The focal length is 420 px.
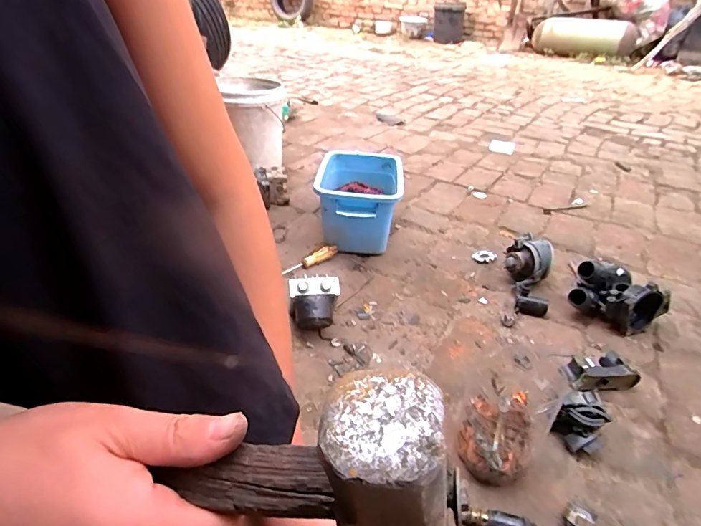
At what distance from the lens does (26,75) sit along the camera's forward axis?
154mm

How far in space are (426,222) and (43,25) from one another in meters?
1.049

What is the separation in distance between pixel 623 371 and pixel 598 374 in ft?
0.125

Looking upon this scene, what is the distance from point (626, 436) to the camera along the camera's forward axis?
0.596 metres

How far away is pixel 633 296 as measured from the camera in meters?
0.757

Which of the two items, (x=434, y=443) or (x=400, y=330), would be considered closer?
(x=434, y=443)

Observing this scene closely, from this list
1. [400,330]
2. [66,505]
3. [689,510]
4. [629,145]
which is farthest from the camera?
[629,145]

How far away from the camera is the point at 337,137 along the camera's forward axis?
1804 millimetres

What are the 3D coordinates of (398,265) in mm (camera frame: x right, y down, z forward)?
(110, 6, 971)

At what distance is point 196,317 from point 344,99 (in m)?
2.402

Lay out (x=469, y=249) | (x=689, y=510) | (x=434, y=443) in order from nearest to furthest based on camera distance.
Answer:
(x=434, y=443)
(x=689, y=510)
(x=469, y=249)

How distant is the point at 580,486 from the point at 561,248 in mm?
660

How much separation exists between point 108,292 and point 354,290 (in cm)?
69.3

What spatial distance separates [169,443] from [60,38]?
0.545 ft

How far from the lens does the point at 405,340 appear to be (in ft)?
2.520

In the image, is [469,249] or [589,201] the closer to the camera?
[469,249]

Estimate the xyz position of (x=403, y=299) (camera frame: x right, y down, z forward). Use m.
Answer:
(0.109, 0.075, 0.859)

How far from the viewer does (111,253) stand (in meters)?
0.186

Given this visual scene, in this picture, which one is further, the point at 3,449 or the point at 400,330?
the point at 400,330

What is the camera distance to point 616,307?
2.509 feet

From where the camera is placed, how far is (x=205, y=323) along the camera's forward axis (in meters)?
0.219

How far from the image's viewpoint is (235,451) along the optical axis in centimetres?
18.2

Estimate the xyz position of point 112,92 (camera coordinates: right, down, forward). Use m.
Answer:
(-0.099, -0.071, 0.175)
